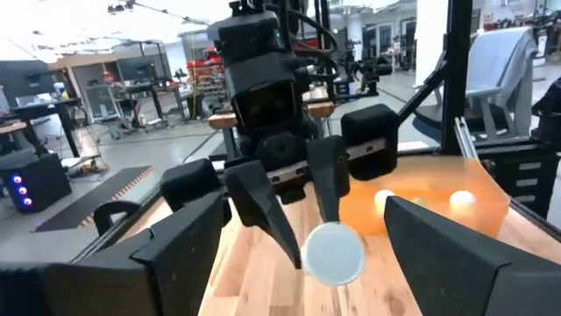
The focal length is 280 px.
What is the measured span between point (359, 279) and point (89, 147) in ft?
16.535

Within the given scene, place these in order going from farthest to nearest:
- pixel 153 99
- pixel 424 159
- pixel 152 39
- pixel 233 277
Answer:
pixel 153 99, pixel 152 39, pixel 424 159, pixel 233 277

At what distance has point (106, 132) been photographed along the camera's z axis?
510.1 centimetres

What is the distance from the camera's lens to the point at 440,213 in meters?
0.416

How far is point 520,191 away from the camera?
680 millimetres

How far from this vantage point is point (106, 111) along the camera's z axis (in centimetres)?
487.5

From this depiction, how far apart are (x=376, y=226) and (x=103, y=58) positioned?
5.511 meters

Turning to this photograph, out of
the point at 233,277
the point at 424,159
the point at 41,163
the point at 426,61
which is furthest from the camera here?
the point at 426,61

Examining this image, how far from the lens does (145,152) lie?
439.9 centimetres

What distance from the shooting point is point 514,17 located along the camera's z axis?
3978 millimetres

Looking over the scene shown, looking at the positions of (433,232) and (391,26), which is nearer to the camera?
(433,232)

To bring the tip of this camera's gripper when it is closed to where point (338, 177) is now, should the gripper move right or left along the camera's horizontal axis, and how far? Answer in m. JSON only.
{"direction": "right", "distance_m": 0.032}

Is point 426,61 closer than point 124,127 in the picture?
Yes

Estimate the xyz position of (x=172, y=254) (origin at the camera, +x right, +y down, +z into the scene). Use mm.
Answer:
(-27, 22, 68)

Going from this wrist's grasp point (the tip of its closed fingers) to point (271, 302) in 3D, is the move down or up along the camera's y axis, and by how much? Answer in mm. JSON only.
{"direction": "down", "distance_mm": 164}

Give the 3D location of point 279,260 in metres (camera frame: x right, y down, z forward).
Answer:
(-0.005, 0.154, 0.439)

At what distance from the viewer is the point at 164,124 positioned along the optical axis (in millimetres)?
5599

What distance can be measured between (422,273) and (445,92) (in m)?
0.664

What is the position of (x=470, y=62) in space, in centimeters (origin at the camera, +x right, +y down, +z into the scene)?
(143.5, -74.5, 214.6)

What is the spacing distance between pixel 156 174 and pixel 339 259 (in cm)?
366.4

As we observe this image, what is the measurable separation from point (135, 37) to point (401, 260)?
554.2 centimetres

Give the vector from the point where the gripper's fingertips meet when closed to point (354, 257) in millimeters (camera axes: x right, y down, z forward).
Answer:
(22, 24, 16)

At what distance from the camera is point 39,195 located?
9.456ft

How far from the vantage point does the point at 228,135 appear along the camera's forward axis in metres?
1.811

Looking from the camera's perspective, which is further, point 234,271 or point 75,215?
point 75,215

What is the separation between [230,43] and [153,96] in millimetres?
5475

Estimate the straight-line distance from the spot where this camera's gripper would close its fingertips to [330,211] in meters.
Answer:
0.074
